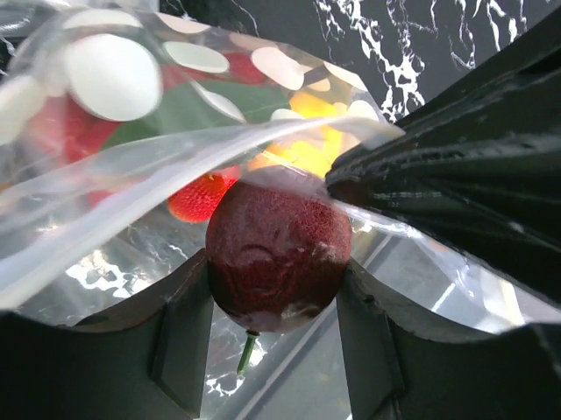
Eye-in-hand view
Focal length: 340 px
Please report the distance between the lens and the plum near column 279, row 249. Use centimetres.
10.5 cm.
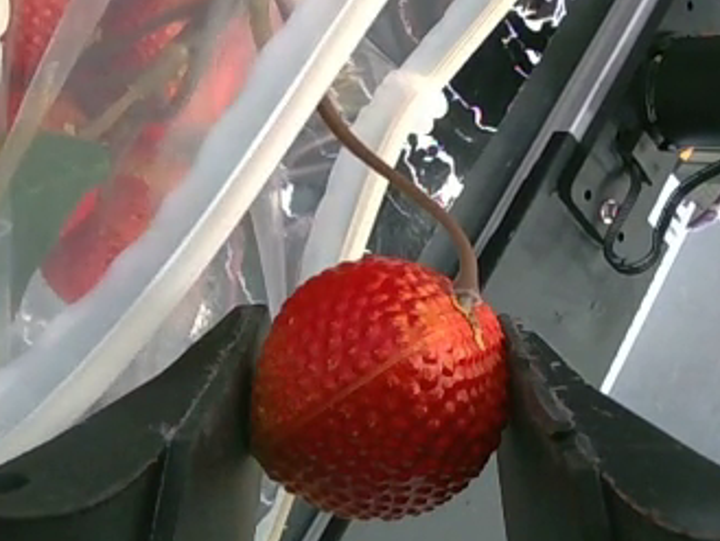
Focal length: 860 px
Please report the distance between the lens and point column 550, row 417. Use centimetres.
9.6 cm.
